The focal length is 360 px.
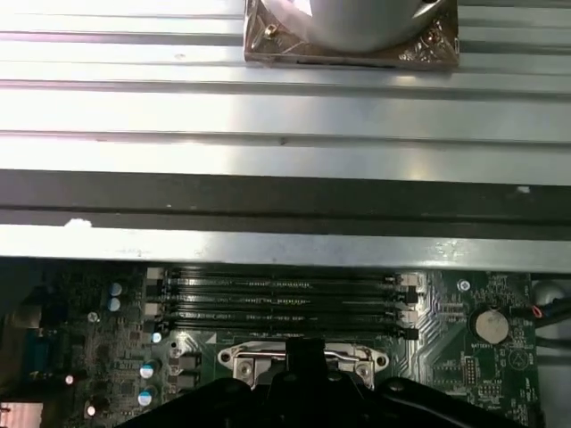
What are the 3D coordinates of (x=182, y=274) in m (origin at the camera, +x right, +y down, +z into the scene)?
(-0.061, 0.034, 0.213)

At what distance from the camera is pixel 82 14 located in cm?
27.2

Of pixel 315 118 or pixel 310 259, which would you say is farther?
pixel 315 118

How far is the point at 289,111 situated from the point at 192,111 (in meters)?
0.072

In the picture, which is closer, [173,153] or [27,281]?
[27,281]

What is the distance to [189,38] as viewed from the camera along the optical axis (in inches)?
10.57

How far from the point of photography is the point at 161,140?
26.0 cm

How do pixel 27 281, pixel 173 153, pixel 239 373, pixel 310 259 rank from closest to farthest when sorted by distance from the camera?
pixel 310 259
pixel 27 281
pixel 239 373
pixel 173 153

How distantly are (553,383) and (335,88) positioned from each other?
9.73 inches

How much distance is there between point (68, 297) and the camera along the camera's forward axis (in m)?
0.217

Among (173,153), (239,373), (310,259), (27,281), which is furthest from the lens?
(173,153)

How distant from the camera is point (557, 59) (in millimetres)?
272

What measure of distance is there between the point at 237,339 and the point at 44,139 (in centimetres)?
20.2

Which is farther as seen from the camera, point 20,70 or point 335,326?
point 20,70

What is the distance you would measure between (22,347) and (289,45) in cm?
25.9

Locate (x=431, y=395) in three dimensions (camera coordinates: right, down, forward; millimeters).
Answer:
(43, 51, 101)

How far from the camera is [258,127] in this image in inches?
10.24

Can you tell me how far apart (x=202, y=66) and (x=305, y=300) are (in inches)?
7.36

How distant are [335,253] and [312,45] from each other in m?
0.228

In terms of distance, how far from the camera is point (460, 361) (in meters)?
0.213

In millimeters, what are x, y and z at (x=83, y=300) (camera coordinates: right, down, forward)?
(-123, 51, 217)

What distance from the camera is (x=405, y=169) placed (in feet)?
0.834

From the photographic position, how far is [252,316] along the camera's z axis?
0.215m
